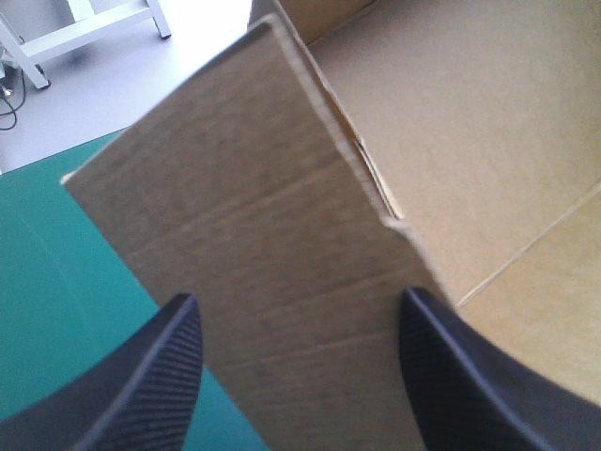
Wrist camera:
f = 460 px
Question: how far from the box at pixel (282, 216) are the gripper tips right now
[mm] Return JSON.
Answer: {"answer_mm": 28}

